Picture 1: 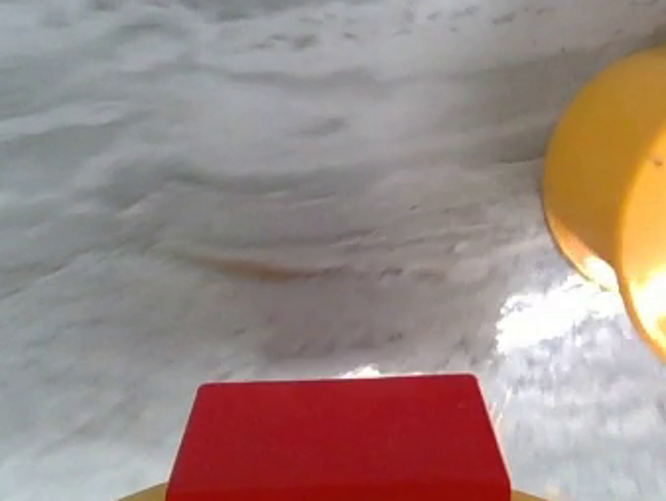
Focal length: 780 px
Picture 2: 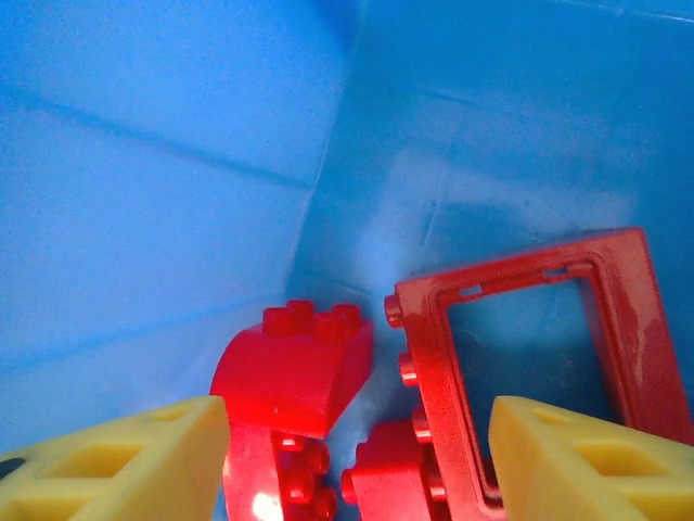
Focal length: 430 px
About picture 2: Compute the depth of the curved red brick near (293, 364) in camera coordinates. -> Somewhere near 11.3 centimetres.
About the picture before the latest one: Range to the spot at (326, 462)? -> Its depth is about 7.3 centimetres.
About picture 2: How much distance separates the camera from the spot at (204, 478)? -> Roughly 8.1 centimetres.
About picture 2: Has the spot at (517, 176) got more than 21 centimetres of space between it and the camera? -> no
